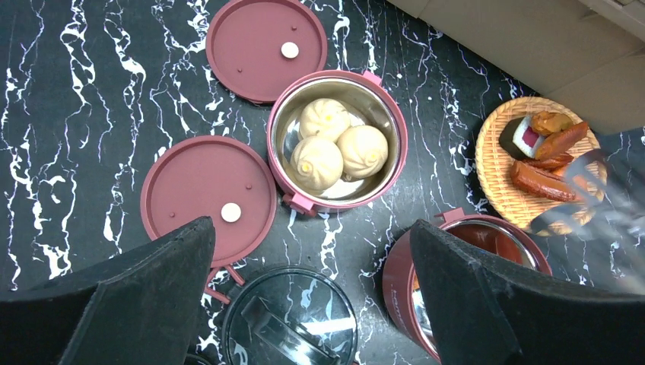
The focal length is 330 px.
What's the left-right separation from the fingertips to the woven plate at (x=518, y=205)?
(1) right by 0.251 m
(2) left by 0.251 m
1
Distance the end effector must still advance to draw even with the woven plate at (x=518, y=205)?
(1) 1.217 m
(2) 0.614 m
(3) 0.310 m
(4) 0.156 m
4
